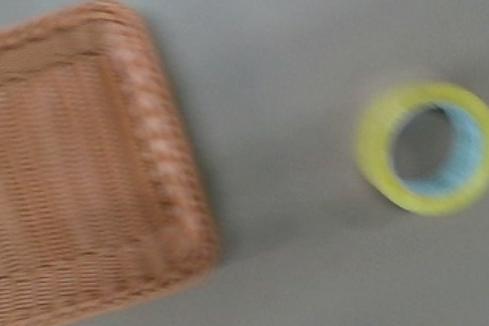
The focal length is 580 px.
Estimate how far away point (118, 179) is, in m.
0.511
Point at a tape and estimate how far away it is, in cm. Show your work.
Location: (467, 171)
Edges: (428, 82), (428, 213)
Size in pixels = 213 - 82 = 131 px
Physical size ≈ 11.3 cm
Depth = focal length × physical size / size in pixels = 580 × 11.3 / 131 = 50.0 cm
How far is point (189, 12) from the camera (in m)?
0.496
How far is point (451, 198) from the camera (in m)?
0.500
